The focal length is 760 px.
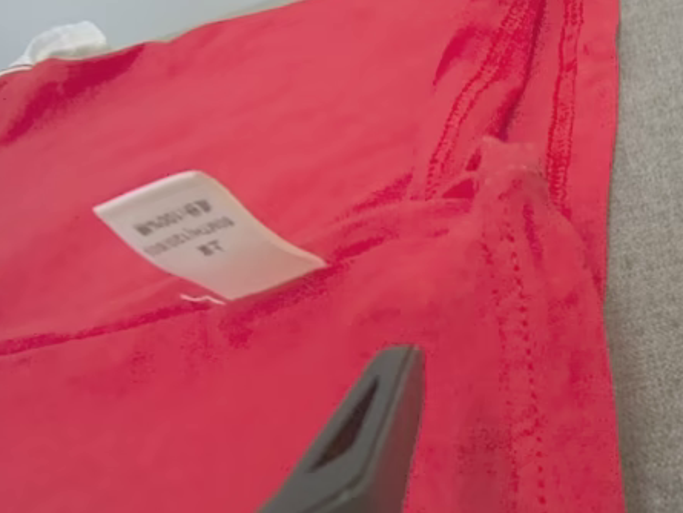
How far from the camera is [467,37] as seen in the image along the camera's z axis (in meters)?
0.237

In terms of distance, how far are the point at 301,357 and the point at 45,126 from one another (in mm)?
246

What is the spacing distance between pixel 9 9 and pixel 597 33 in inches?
21.28

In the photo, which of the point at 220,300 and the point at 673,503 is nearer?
the point at 673,503

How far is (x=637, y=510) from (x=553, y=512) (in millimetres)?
15

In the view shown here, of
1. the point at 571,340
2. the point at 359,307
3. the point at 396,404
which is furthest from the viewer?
the point at 359,307

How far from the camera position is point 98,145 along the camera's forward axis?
33.8cm

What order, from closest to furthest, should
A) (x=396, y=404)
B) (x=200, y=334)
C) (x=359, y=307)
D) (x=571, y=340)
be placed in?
(x=396, y=404) → (x=571, y=340) → (x=359, y=307) → (x=200, y=334)

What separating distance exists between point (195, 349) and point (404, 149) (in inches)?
3.04

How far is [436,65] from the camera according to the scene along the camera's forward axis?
250 millimetres

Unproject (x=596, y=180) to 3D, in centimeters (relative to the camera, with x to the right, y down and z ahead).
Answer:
(5.9, -1.9, 17.3)

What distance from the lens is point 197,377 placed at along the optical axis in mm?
191

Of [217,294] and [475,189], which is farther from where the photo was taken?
[217,294]

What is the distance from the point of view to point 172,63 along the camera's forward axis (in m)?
0.365

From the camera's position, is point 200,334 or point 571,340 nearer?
point 571,340

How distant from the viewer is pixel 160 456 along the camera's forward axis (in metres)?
0.183

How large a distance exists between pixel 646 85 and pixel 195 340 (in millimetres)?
131

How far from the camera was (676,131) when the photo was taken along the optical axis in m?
0.173

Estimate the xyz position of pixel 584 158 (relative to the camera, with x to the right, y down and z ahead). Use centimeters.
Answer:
(5.8, -2.5, 18.1)

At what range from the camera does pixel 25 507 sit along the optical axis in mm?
196

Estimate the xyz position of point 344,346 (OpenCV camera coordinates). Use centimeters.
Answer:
(0.1, 1.9, 17.2)

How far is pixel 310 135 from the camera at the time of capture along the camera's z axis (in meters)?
0.256

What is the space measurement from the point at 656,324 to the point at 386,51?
16.4cm
